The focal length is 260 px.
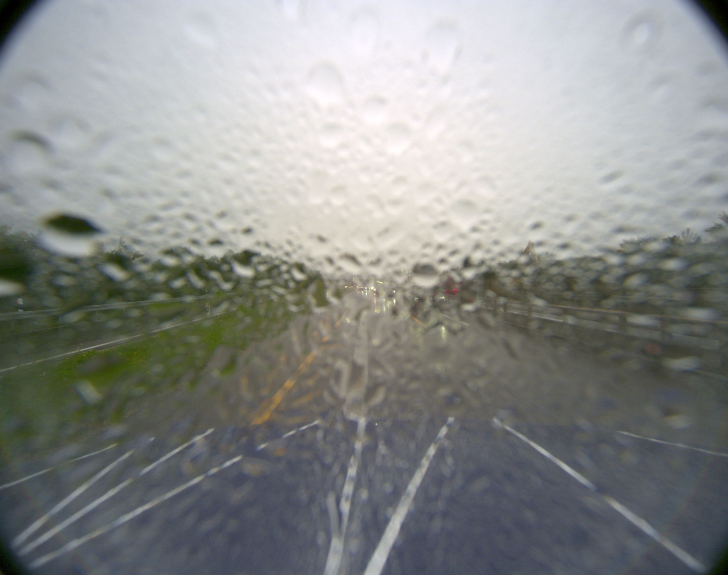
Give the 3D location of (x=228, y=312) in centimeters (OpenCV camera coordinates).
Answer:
(-920, 149, 1718)

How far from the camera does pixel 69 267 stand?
1659 cm

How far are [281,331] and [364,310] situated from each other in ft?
24.4

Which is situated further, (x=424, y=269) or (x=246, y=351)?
(x=424, y=269)

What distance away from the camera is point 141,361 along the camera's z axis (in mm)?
5763

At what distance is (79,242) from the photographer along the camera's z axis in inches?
686

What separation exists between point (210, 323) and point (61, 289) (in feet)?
41.7

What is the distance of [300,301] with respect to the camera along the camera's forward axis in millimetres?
28270

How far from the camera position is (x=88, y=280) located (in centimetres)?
1787

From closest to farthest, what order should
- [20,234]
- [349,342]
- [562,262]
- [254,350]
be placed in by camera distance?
[254,350]
[349,342]
[20,234]
[562,262]

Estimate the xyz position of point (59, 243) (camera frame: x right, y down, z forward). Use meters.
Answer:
(-18.97, -2.88, 15.86)

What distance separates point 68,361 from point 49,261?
55.1 feet

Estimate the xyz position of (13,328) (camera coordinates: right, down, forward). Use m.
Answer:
(-14.76, 1.60, 10.71)

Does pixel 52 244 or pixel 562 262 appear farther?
pixel 562 262

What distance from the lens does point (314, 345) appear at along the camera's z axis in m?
7.44

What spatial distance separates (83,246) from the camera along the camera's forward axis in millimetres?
17945

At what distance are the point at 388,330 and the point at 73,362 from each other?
27.1ft

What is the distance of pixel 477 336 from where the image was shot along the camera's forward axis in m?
7.96

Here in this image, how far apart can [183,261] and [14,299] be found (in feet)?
62.7

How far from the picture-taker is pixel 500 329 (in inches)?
378

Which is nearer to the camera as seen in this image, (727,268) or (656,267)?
(727,268)

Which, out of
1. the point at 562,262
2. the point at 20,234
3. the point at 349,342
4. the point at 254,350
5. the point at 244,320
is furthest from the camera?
the point at 562,262

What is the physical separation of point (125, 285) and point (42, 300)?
6.65 m
